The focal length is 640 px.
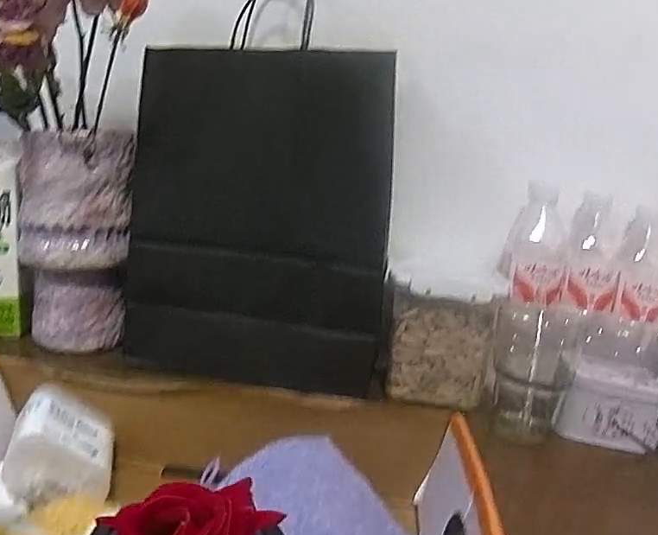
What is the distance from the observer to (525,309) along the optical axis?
0.627 metres

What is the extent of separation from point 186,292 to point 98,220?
0.404 ft

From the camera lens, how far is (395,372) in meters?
0.633

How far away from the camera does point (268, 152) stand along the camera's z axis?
61.5 cm

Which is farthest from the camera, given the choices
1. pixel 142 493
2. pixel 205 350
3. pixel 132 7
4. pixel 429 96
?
pixel 429 96

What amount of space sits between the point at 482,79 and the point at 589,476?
1.383ft

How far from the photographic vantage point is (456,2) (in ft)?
2.211

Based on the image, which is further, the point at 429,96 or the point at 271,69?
the point at 429,96

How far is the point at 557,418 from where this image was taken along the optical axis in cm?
59.2

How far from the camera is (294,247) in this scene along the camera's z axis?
2.040ft

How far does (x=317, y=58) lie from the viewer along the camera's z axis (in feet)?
1.953

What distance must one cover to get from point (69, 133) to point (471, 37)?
0.445m

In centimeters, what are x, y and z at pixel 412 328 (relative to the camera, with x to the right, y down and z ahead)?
(8.1, 5.7, 62.1)

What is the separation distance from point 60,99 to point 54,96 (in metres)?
0.039

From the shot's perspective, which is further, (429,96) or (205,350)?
(429,96)

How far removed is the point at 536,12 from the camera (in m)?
0.663

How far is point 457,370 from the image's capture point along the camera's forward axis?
624 millimetres

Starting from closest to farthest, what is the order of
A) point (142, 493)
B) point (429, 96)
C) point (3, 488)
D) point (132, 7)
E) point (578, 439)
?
point (3, 488)
point (142, 493)
point (132, 7)
point (578, 439)
point (429, 96)

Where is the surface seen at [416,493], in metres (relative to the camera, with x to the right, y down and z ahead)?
(0.065, 0.153, 0.428)

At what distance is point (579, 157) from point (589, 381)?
0.825 ft

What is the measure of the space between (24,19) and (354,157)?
33.2 cm

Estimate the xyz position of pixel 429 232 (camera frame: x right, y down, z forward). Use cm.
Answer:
(11.4, -4.2, 72.0)
